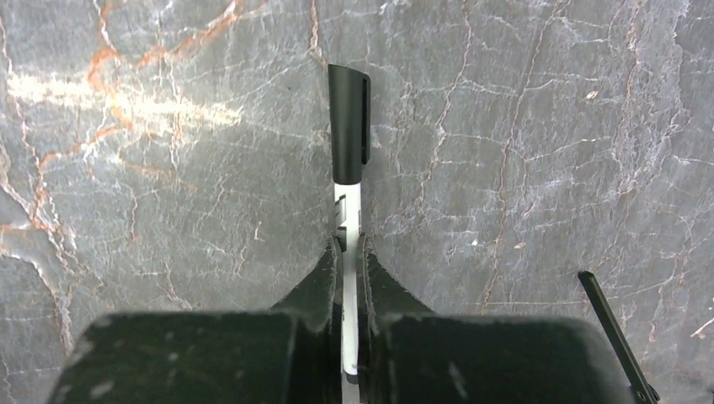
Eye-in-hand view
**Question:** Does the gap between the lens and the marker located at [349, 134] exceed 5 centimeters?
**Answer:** yep

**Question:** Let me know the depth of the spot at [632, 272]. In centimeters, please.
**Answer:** 19.7 centimeters

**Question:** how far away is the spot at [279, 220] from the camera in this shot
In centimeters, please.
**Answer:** 14.5 centimeters

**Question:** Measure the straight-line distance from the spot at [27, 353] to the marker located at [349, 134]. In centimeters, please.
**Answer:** 15.4 centimeters

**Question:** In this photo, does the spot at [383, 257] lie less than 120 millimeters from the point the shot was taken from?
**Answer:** nope

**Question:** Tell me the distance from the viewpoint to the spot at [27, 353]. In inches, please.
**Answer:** 5.6 inches

